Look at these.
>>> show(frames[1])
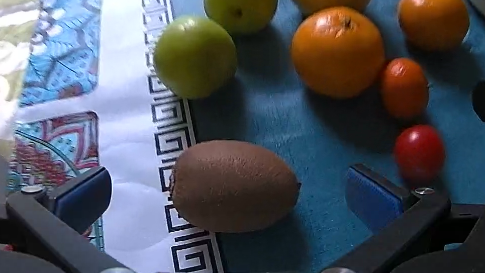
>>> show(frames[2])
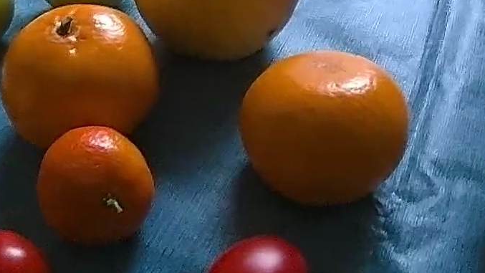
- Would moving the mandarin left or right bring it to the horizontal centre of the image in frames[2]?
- left
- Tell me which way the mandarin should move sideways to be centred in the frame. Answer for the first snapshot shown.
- left
